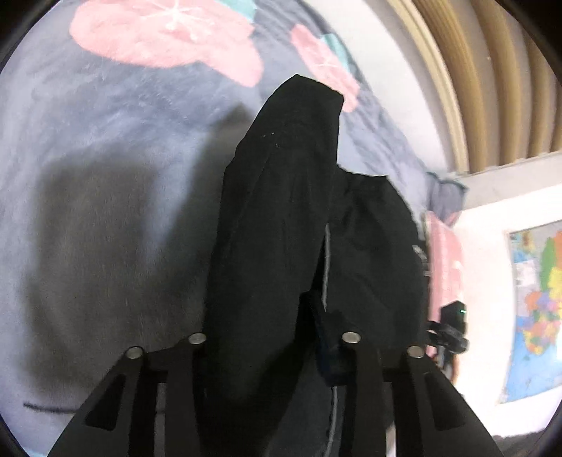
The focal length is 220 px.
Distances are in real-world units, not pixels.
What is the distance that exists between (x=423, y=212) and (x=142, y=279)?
813mm

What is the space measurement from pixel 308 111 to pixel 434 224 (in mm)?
711

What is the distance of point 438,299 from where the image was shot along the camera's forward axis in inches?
20.87

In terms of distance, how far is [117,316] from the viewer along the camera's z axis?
108 mm

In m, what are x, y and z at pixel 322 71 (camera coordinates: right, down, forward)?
(0.080, -0.293, 0.293)

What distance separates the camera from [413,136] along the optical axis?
58.6cm

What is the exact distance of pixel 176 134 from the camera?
150 millimetres

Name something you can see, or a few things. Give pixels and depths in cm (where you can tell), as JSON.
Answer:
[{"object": "black garment", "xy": [281, 225], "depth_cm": 11.2}, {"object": "pink quilt", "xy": [444, 253], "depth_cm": 57.3}, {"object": "wall map", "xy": [537, 299]}, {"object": "wooden headboard", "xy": [492, 88]}]

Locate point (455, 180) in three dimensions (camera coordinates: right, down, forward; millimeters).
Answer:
(757, -244, 668)

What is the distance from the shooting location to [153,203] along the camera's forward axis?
13.8 centimetres

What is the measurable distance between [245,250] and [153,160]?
108 millimetres

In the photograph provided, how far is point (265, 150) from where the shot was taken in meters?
0.118

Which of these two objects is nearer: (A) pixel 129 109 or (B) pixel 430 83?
(A) pixel 129 109

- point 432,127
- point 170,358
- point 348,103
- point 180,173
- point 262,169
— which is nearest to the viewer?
point 170,358

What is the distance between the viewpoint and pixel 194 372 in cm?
6.2

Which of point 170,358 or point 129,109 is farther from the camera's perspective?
point 129,109

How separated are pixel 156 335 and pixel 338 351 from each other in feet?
0.399

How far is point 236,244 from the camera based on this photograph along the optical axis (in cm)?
10.2
